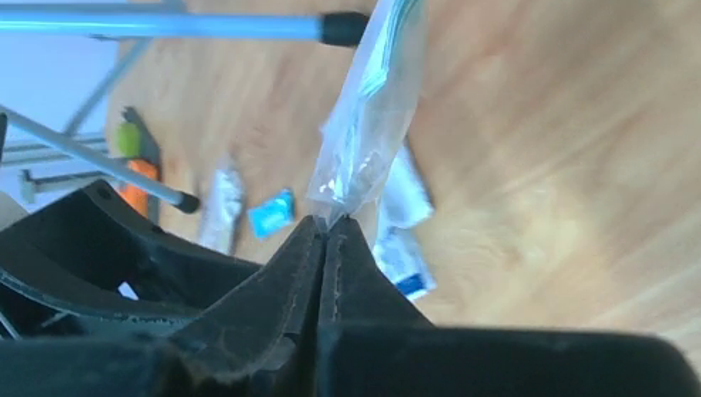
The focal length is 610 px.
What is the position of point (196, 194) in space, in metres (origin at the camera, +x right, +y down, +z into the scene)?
(-0.159, -0.005, 0.632)

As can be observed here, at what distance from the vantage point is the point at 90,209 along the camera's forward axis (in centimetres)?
27.7

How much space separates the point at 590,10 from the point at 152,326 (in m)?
0.20

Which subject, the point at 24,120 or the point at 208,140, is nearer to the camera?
the point at 24,120

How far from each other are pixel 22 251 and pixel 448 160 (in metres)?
0.19

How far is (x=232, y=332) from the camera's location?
0.08 meters

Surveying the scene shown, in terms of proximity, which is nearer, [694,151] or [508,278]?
[694,151]

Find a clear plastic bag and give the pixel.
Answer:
[376,101]

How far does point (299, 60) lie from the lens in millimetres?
405

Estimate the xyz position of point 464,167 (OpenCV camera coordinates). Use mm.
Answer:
(54, -15, 288)

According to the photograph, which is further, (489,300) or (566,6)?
(489,300)

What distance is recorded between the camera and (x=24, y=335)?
223 millimetres

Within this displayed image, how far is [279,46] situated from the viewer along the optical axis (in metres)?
0.43

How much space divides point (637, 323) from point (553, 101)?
88mm

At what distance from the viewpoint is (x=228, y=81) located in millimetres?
513

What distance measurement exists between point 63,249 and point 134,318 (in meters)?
0.06

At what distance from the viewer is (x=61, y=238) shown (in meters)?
0.27

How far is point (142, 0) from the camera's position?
700mm
